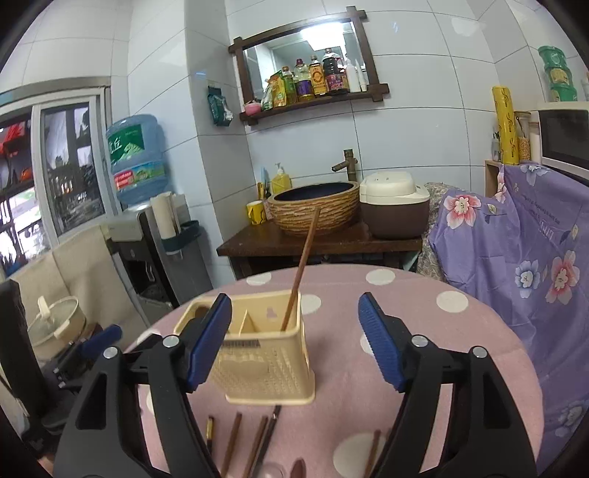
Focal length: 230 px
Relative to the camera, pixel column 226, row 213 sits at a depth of 1013 millimeters.
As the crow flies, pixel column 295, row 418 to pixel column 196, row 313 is 196 millimeters.
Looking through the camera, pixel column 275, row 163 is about 1195 millimeters away.
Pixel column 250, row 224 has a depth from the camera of 1182 millimeters.
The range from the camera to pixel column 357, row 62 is 837 millimeters.
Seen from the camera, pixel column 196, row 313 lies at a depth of 258 millimeters.
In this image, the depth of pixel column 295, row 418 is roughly 232 millimeters.
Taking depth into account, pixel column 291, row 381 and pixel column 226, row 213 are 888 millimeters apart.
